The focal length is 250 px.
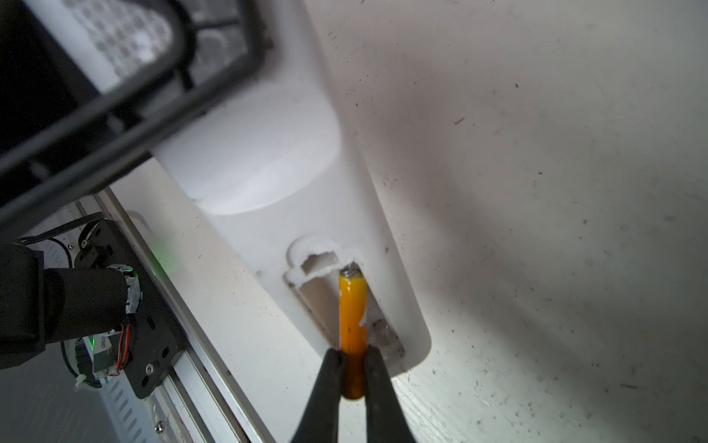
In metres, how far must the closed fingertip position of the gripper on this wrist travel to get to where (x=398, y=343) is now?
0.021

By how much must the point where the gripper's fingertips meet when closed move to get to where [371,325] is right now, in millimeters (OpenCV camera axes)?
(9, -10, 5)

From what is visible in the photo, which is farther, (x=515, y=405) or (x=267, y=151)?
(x=515, y=405)

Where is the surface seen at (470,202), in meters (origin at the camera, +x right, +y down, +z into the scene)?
(0.088, -0.011, 0.187)

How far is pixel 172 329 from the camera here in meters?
0.246

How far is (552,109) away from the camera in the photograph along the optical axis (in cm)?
17.9

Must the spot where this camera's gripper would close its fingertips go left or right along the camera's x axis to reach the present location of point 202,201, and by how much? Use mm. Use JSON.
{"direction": "left", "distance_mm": 39}

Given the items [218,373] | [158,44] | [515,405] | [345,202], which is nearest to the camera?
[158,44]

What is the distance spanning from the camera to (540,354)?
0.159m

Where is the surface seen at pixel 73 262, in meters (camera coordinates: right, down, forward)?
(-0.360, 0.054, 0.320)

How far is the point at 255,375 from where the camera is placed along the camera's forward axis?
0.220 meters

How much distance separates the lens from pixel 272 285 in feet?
0.265

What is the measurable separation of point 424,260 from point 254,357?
17.1 cm

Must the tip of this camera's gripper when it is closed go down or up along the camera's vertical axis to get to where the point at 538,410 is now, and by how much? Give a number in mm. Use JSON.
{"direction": "down", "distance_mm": 62}

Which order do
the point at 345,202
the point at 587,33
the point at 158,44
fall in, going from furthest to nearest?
the point at 587,33
the point at 345,202
the point at 158,44

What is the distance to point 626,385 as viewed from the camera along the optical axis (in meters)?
0.144

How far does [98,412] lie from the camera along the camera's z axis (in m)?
0.266

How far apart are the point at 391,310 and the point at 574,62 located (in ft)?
0.719

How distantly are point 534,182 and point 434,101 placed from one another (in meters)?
0.096

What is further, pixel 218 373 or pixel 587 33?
pixel 218 373

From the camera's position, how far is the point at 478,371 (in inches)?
6.61

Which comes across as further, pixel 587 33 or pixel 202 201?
pixel 587 33

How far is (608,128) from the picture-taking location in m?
0.167

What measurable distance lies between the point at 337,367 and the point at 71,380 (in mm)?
403

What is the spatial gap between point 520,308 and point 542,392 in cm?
4.7

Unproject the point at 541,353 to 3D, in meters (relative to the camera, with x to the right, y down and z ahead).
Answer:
(0.120, 0.081, 0.159)
